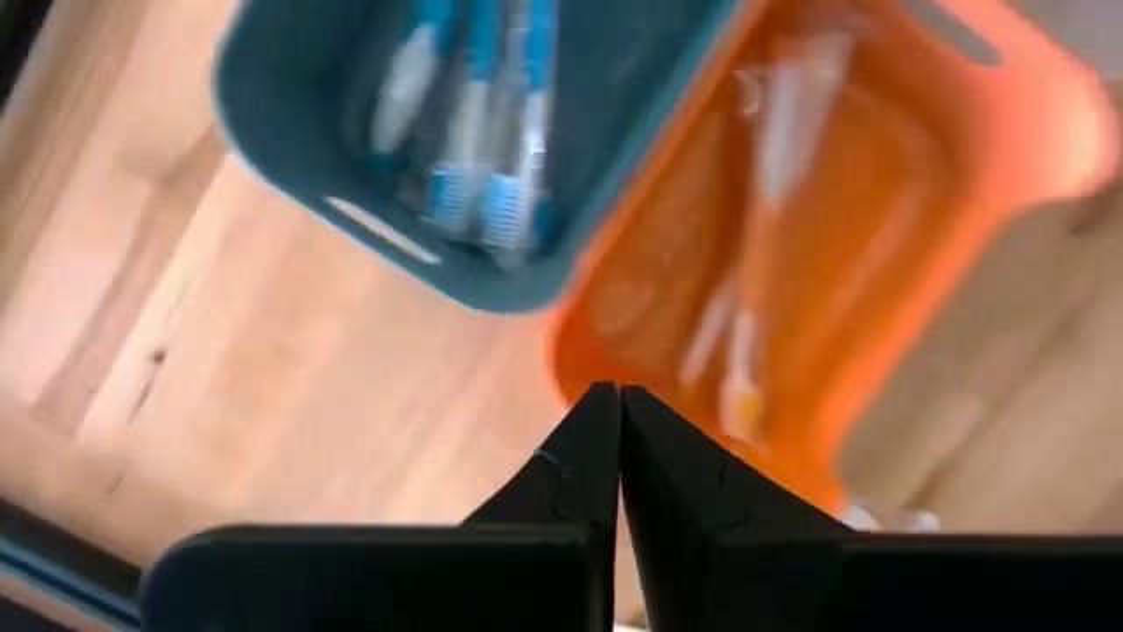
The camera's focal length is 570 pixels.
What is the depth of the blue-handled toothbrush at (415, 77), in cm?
23.3
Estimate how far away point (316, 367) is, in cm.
28.8
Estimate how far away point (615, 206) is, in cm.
20.6
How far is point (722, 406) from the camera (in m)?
0.280
